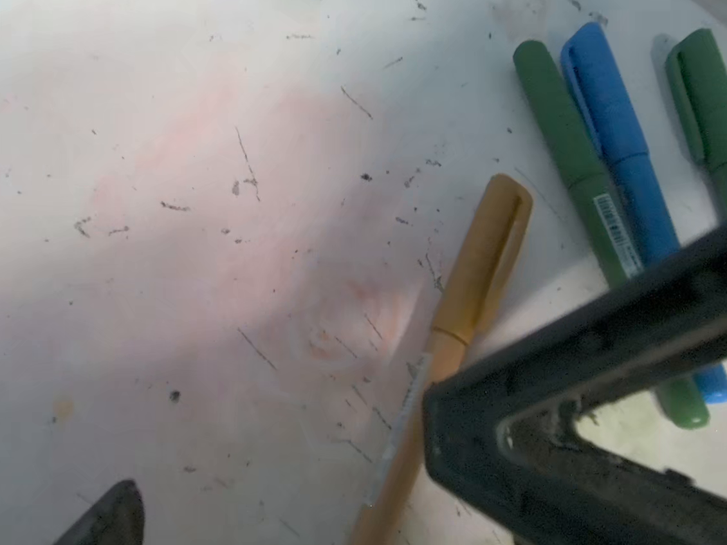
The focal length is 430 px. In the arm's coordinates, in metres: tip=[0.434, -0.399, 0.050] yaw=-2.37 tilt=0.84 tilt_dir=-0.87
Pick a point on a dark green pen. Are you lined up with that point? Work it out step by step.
Dark green pen: pixel (573, 173)
Spot straight below the gripper: (310, 480)
Offset right in the image ≈ 0.096 m
Offset up in the image ≈ 0.093 m
Image right, in the arm's axes = (cos(yaw), sin(yaw)) = (cos(-2.37), sin(-2.37)) = (-0.717, -0.697)
Image up, in the arm's axes = (-sin(yaw), cos(yaw)) = (0.697, -0.717)
Move = offset right · image right + offset up · image up = 0.096 · (-0.717, -0.697) + 0.093 · (0.697, -0.717) = (-0.004, -0.134) m
Target = tip + move = (0.434, -0.399) + (-0.004, -0.134) = (0.430, -0.533) m
Length of the move = √((-0.004)² + (-0.134)²) = 0.134 m
Lined up (within 0.02 m)? 0.134 ≥ 0.02, so no
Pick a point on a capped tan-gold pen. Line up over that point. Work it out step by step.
Capped tan-gold pen: pixel (459, 334)
Spot straight below the gripper: (310, 480)
Offset right in the image ≈ 0.048 m
Offset up in the image ≈ 0.039 m
Image right, in the arm's axes = (cos(yaw), sin(yaw)) = (cos(-2.37), sin(-2.37)) = (-0.717, -0.697)
Image up, in the arm's axes = (-sin(yaw), cos(yaw)) = (0.697, -0.717)
Move = offset right · image right + offset up · image up = 0.048 · (-0.717, -0.697) + 0.039 · (0.697, -0.717) = (-0.007, -0.061) m
Target = tip + move = (0.434, -0.399) + (-0.007, -0.061) = (0.427, -0.460) m
Length of the move = √((-0.007)² + (-0.061)²) = 0.061 m
Lined up before the move (within 0.02 m)? 0.061 ≥ 0.02, so no
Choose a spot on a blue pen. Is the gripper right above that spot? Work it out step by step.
Blue pen: pixel (619, 145)
Spot straight below the gripper: (310, 480)
Offset right in the image ≈ 0.114 m
Offset up in the image ≈ 0.103 m
Image right, in the arm's axes = (cos(yaw), sin(yaw)) = (cos(-2.37), sin(-2.37)) = (-0.717, -0.697)
Image up, in the arm's axes = (-sin(yaw), cos(yaw)) = (0.697, -0.717)
Move = offset right · image right + offset up · image up = 0.114 · (-0.717, -0.697) + 0.103 · (0.697, -0.717) = (-0.010, -0.153) m
Target = tip + move = (0.434, -0.399) + (-0.010, -0.153) = (0.424, -0.552) m
Length of the move = √((-0.010)² + (-0.153)²) = 0.153 m
Lined up (within 0.02 m)? 0.153 ≥ 0.02, so no
